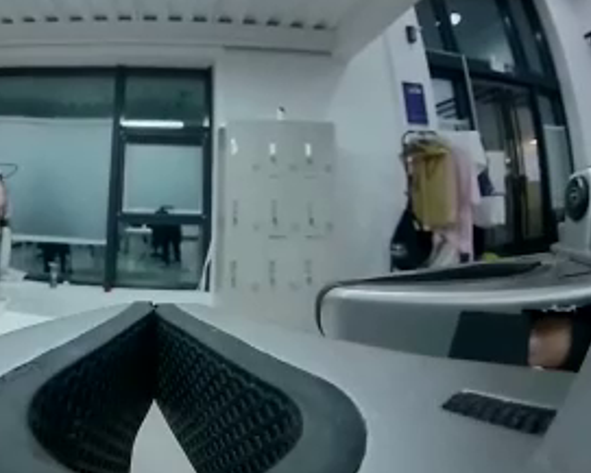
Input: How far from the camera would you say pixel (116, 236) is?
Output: ~274.1 centimetres.
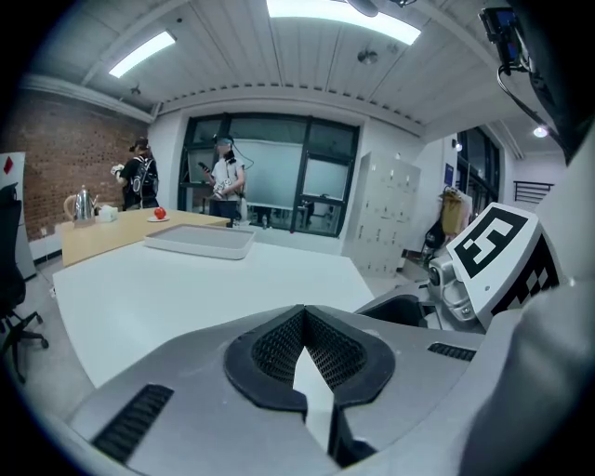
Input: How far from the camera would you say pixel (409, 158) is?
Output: ~202.4 centimetres.
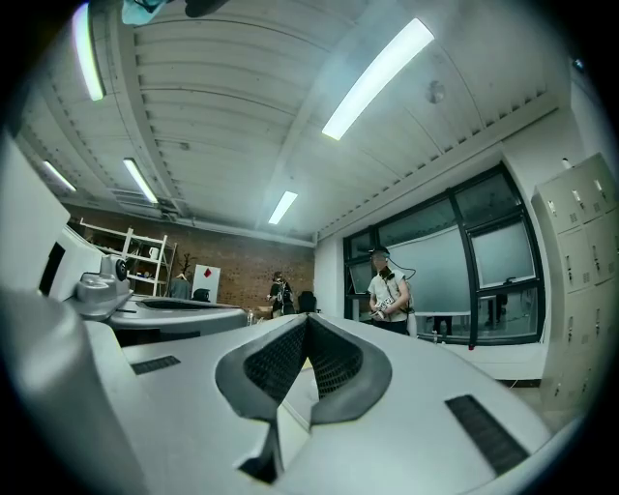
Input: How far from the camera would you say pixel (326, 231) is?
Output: ~395.6 centimetres.
